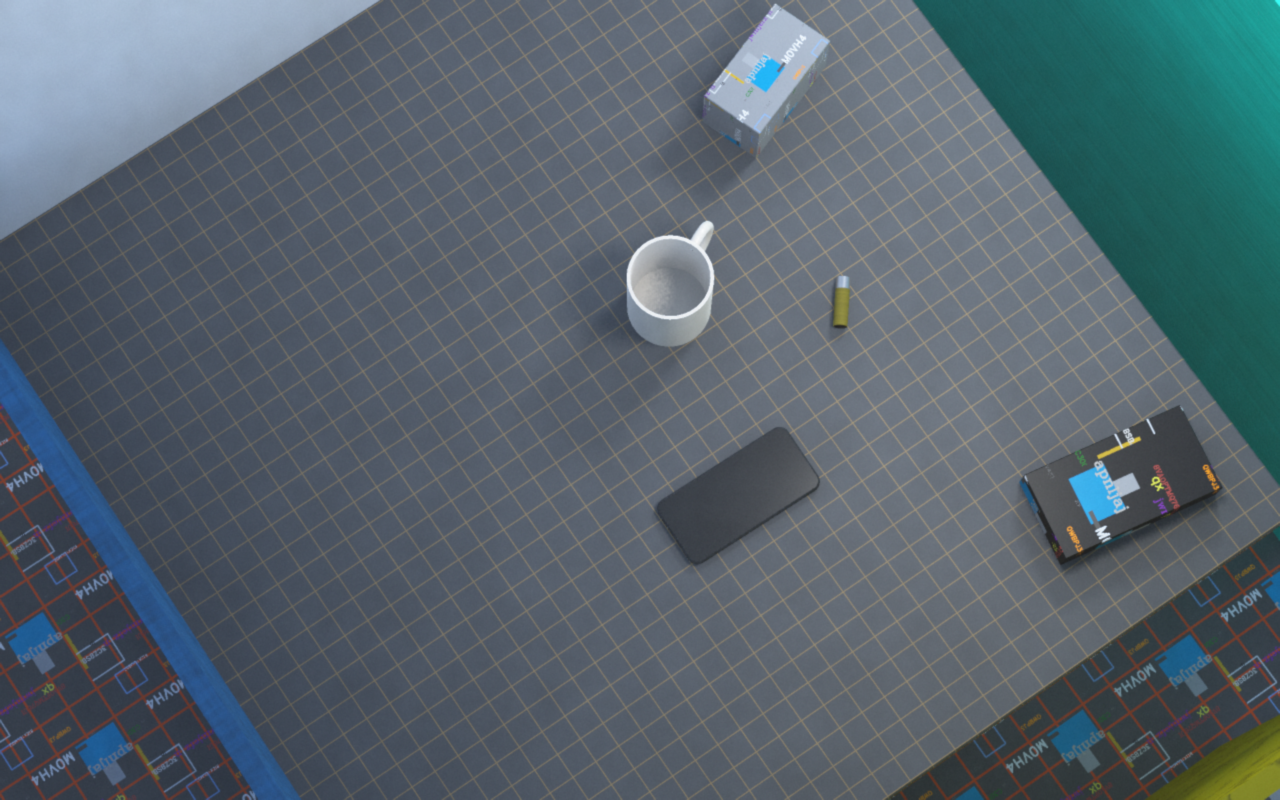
Give the depth of the spot at (710, 507) relative to the camera.
Answer: 8.6 feet
Estimate how far from the lens the box at (765, 80) is.
Answer: 8.7 feet
Need depth of the mug at (671, 288) from the camera.
Answer: 8.8 feet
Is it the case that the battery at (841, 302) is closer to the camera than the spot at (985, 17)? (Y/N)
Answer: Y
Less than 5 feet between the lens and the spot at (1229, 149)? (Y/N)
Answer: N
Would you say the spot at (1193, 602) or the spot at (189, 120) is farther from the camera?
Answer: the spot at (1193, 602)
